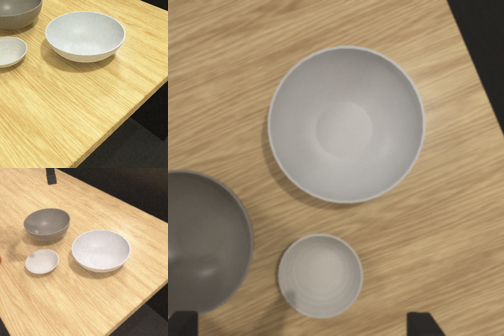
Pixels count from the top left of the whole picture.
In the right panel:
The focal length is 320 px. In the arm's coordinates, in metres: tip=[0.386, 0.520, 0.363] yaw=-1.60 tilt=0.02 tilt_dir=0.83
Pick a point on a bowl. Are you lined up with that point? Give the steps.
Bowl: at (320, 275)
Spot straight below the gripper: (320, 221)
Error right in the picture ≈ 0.000 m
Error up in the picture ≈ -0.070 m
Picture right, in the arm's axes = (cos(yaw), sin(yaw)) = (cos(-1.60), sin(-1.60)) = (-0.029, -1.000)
Picture up, in the arm's axes = (-sin(yaw), cos(yaw)) = (1.000, -0.029)
Move = error right * picture right + error up * picture up = 0.000 * (-0.029, -1.000) + (-0.070) * (1.000, -0.029) = (-0.070, 0.002) m
Target = tip + move = (0.386, 0.520) + (-0.070, 0.002) = (0.316, 0.522) m
Length of the move = sqrt((-0.070)^2 + 0.002^2) = 0.070 m
Lined up (within 0.02 m)? 0.070 >= 0.02, so no
